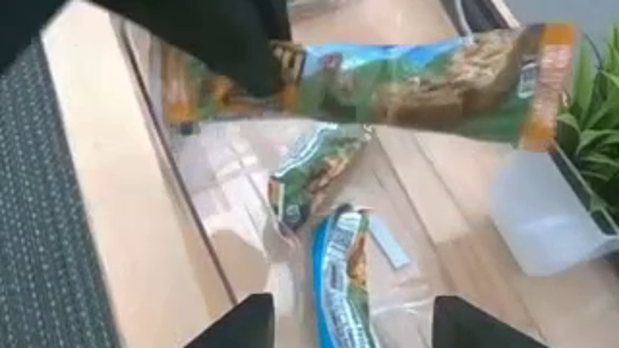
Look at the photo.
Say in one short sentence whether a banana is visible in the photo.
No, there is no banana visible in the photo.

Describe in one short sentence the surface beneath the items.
The surface is light-coloured wood with visible plank lines.

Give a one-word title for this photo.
Snacks

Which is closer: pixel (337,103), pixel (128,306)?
pixel (337,103)

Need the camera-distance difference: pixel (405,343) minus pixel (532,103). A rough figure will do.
138 millimetres

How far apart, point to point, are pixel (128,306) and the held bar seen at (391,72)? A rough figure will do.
196 millimetres

